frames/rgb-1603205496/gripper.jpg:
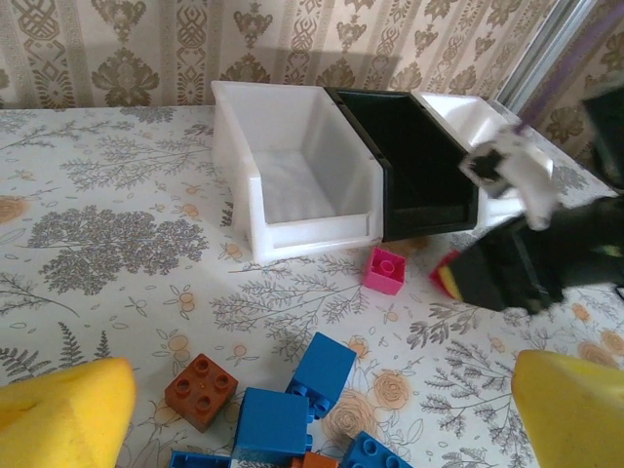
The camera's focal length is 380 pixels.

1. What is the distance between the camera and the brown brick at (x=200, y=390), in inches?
9.0 inches
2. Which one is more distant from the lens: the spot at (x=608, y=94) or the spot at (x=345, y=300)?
the spot at (x=345, y=300)
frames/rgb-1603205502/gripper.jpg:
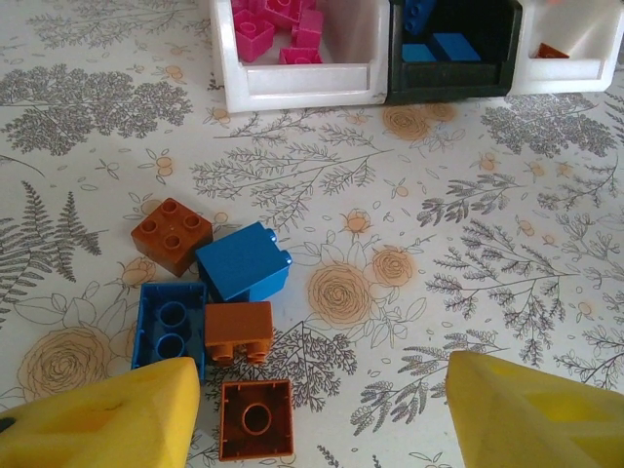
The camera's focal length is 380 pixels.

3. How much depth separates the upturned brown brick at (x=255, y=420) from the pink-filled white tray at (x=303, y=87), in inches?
3.8 inches
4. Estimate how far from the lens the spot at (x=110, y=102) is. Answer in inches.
10.8 inches
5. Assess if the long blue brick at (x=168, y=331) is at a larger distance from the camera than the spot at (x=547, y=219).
no
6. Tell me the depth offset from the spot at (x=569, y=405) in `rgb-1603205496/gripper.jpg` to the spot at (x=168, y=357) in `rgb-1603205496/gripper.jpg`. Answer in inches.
7.1 inches
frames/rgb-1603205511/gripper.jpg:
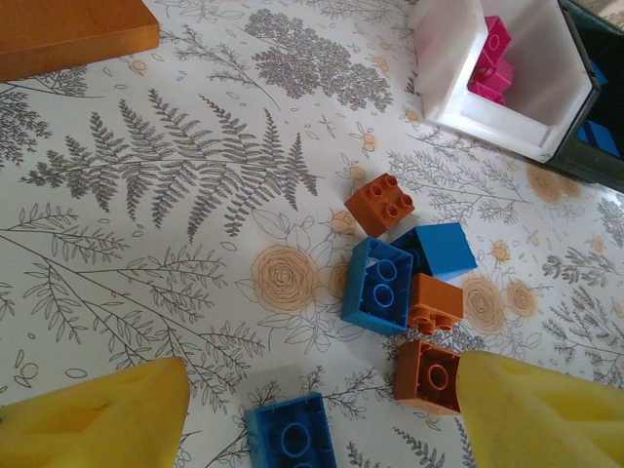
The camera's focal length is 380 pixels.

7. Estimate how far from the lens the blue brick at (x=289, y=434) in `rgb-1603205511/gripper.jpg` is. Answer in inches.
6.6 inches
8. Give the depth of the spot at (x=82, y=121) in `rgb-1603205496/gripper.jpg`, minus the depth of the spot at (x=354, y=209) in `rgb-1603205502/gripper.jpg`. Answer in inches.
4.9 inches
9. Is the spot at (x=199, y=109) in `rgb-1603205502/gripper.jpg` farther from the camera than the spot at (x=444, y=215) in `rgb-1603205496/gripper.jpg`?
no
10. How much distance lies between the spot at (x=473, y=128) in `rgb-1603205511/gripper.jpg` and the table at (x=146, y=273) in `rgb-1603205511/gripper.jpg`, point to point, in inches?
10.3 inches
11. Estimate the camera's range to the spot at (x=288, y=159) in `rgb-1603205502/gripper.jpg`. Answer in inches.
11.0 inches
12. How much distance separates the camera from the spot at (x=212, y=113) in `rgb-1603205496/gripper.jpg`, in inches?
18.2 inches
